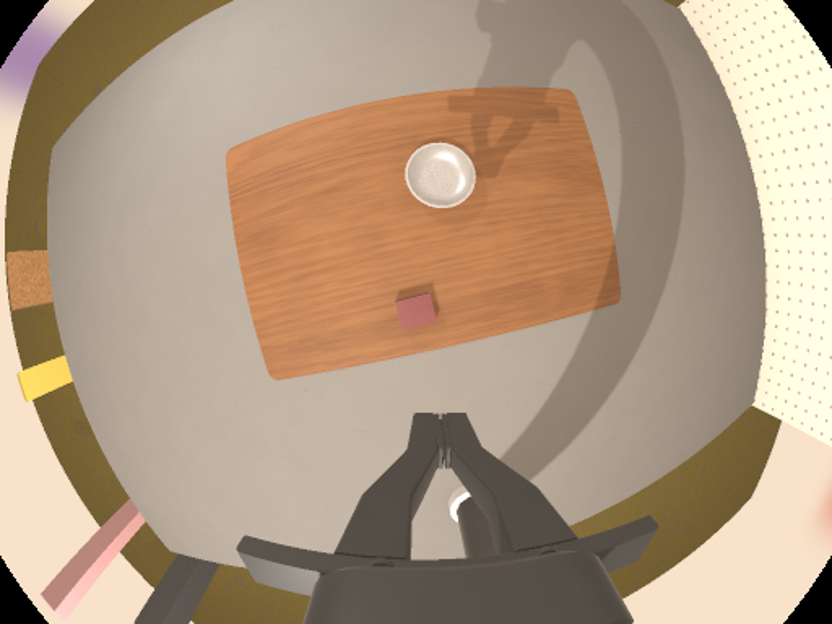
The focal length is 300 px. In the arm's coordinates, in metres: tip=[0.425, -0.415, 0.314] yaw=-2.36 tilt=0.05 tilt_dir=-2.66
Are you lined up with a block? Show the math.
Block: at (416, 311)
Going straight down, the gripper lands at: (417, 324)
Offset right in the picture: about -0.001 m
Offset up in the picture: about 0.018 m
Picture right, in the arm's axes = (cos(yaw), sin(yaw)) = (cos(-2.36), sin(-2.36)) = (-0.710, -0.704)
Picture up, in the arm's axes = (-sin(yaw), cos(yaw)) = (0.704, -0.710)
Move = offset right * picture right + offset up * picture up = -0.001 * (-0.710, -0.704) + 0.018 * (0.704, -0.710) = (0.013, -0.012) m
Goal = tip + move = (0.425, -0.415) + (0.013, -0.012) = (0.438, -0.427) m
Length of the move = sqrt(0.013^2 + (-0.012)^2) = 0.018 m
Lined up (within 0.02 m)? 0.018 < 0.02, so yes
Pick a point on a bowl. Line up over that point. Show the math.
Bowl: at (441, 174)
Going straight down, the gripper lands at: (417, 324)
Offset right in the picture: about 0.028 m
Offset up in the picture: about 0.183 m
Picture right, in the arm's axes = (cos(yaw), sin(yaw)) = (cos(-2.36), sin(-2.36)) = (-0.710, -0.704)
Picture up, in the arm's axes = (-sin(yaw), cos(yaw)) = (0.704, -0.710)
Move = offset right * picture right + offset up * picture up = 0.028 * (-0.710, -0.704) + 0.183 * (0.704, -0.710) = (0.109, -0.150) m
Goal = tip + move = (0.425, -0.415) + (0.109, -0.150) = (0.534, -0.565) m
Length of the move = sqrt(0.109^2 + (-0.150)^2) = 0.185 m
Already lined up (within 0.02 m)? 0.185 >= 0.02, so no
